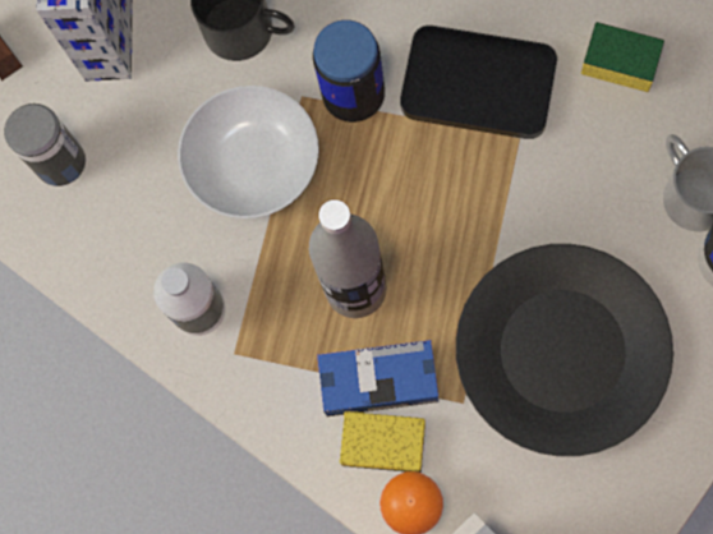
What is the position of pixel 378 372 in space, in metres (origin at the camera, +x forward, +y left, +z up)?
(1.476, -0.026, -0.123)

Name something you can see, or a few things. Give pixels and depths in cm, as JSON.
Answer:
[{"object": "bottle", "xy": [348, 261], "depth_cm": 133.8}, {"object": "tray", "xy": [478, 82], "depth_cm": 160.8}, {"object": "can", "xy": [45, 144], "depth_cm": 149.9}, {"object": "sponge", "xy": [622, 56], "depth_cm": 156.3}]

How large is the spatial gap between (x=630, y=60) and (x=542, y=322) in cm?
34.7

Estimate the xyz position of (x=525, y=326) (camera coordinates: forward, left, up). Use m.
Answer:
(1.520, -0.205, -0.072)

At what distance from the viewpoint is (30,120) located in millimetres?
1508

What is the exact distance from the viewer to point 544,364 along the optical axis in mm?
1506

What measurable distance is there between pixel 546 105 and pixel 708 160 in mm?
214

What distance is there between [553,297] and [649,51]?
0.332 meters

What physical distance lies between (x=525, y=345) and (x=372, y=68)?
37.8 cm

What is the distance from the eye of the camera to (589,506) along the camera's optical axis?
57.63 inches

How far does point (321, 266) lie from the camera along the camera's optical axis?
135.8 cm

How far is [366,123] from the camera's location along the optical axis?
1.607m

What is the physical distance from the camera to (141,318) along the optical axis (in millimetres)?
1562

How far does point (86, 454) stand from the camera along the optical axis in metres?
2.258

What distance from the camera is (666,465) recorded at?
1469mm
